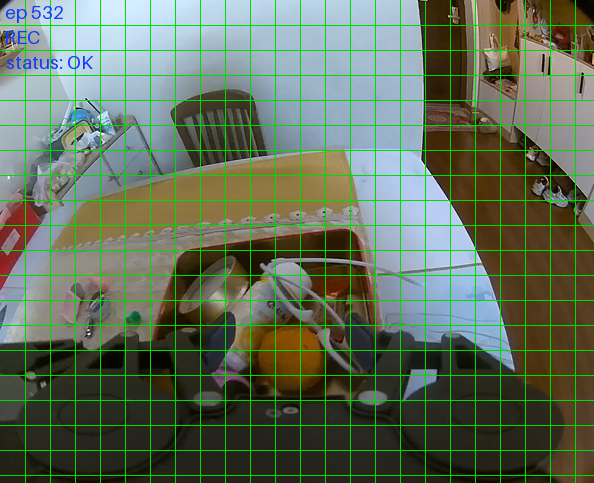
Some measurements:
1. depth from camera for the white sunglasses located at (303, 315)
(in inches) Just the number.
7.9
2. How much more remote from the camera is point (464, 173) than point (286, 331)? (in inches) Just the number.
53.9
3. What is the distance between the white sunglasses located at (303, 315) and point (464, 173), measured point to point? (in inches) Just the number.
72.2
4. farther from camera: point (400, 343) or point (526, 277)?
point (526, 277)
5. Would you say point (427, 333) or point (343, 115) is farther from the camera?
point (343, 115)
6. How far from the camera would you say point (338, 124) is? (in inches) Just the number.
44.3
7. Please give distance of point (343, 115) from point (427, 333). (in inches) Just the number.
41.9
